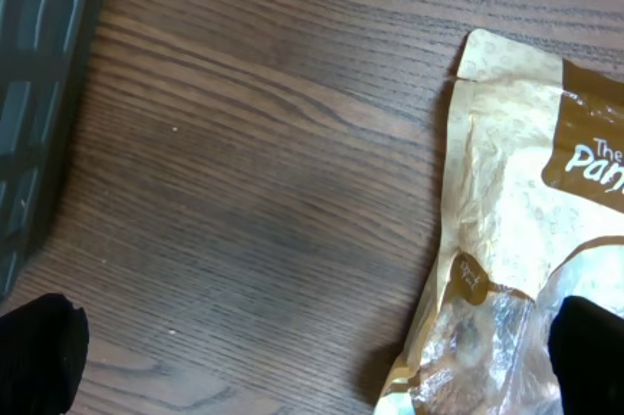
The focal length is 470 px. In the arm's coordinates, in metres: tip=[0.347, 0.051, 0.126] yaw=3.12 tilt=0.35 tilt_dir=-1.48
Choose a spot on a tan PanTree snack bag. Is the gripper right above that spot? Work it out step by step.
Tan PanTree snack bag: pixel (588, 216)
Going straight down, the gripper lands at: (311, 198)
Gap right in the picture ≈ 0.119 m
Gap up in the picture ≈ 0.000 m
Picture right, in the arm's axes = (cos(yaw), sin(yaw)) = (cos(3.12), sin(3.12)) = (-1.000, 0.022)
Picture up, in the arm's axes = (-sin(yaw), cos(yaw)) = (-0.022, -1.000)
Move = gap right * picture right + gap up * picture up = 0.119 * (-1.000, 0.022) + 0.000 * (-0.022, -1.000) = (-0.119, 0.003) m
New position = tip + move = (0.347, 0.051) + (-0.119, 0.003) = (0.228, 0.054) m
Length of the move = sqrt((-0.119)^2 + 0.003^2) = 0.119 m
Lined up (within 0.02 m)? 0.119 >= 0.02, so no
